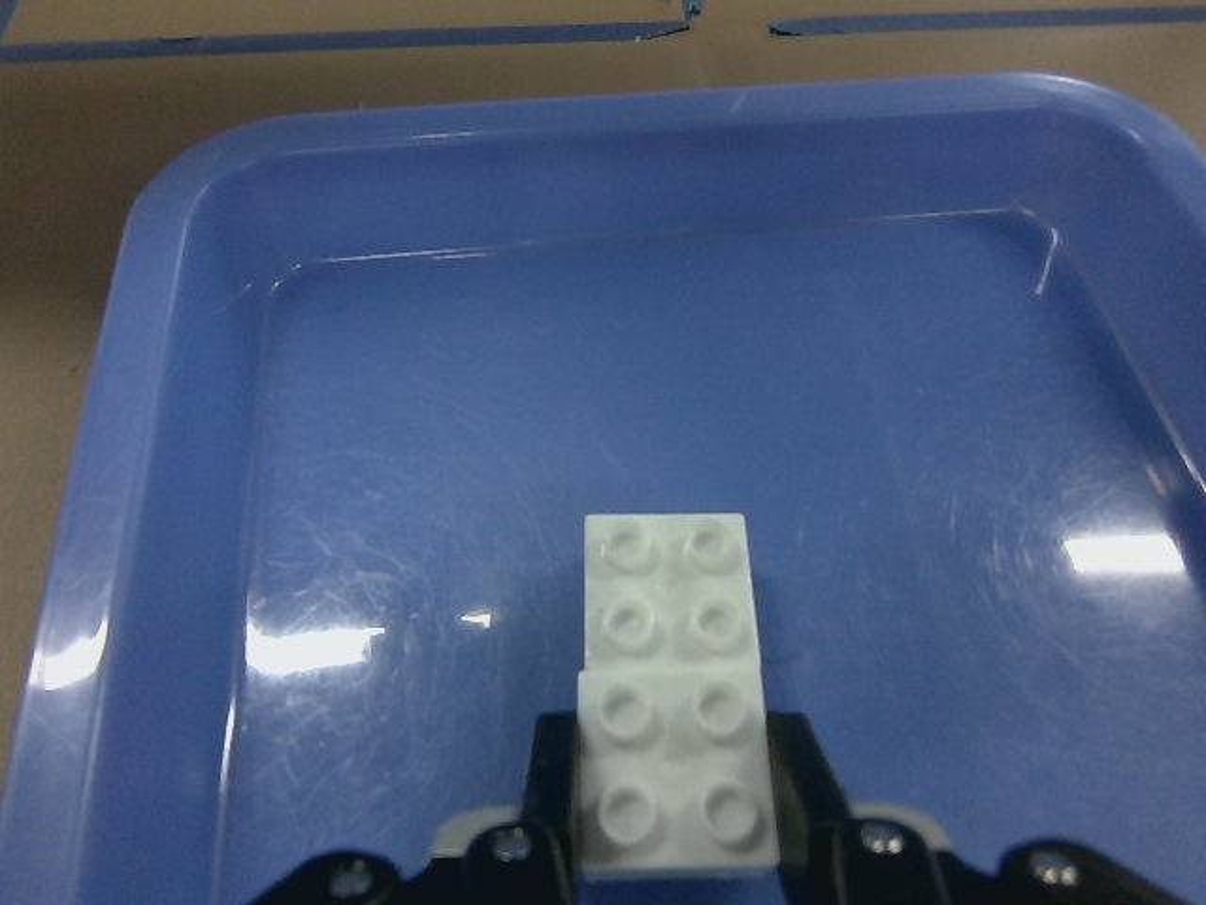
Can you tell whether the assembled white studded blocks is broader than 0.06 m? Write 1 for yes and 0 for no.
0
Please tell me how long one of the assembled white studded blocks is.
About 0.064 m.
The assembled white studded blocks are how far from the camera?
About 0.165 m.
